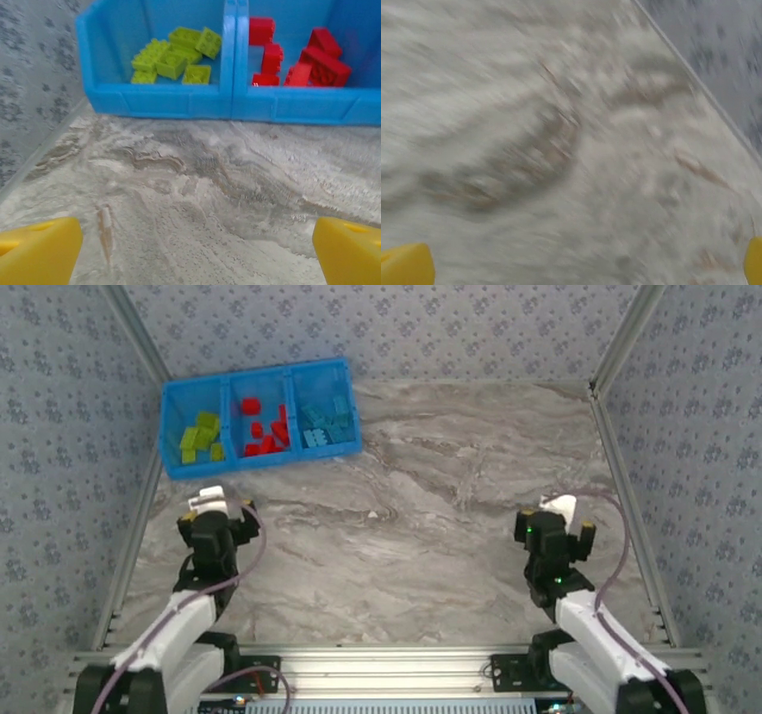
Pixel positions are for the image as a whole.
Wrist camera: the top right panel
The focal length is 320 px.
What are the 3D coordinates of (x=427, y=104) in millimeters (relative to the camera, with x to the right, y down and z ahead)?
(-102, -27, 229)

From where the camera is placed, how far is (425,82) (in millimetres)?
240

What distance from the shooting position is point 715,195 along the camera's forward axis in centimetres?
22.8

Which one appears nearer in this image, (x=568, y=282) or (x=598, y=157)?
(x=568, y=282)

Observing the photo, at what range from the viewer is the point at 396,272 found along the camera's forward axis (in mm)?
80

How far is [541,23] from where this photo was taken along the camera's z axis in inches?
12.11

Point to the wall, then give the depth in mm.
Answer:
(747, 39), 315 mm

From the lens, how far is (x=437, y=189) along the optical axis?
195mm

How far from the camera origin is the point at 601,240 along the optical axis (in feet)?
0.640

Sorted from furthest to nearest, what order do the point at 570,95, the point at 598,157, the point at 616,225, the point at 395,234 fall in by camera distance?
1. the point at 570,95
2. the point at 598,157
3. the point at 616,225
4. the point at 395,234

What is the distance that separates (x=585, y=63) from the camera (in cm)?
28.6

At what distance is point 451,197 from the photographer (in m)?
0.194

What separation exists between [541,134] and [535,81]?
54 millimetres

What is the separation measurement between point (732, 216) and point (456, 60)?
0.793ft

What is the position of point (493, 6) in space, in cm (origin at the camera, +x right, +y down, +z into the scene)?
(-7.6, -13.3, 30.9)

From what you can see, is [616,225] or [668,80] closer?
[616,225]

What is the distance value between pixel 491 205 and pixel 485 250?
0.027 meters

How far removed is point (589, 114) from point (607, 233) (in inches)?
3.76
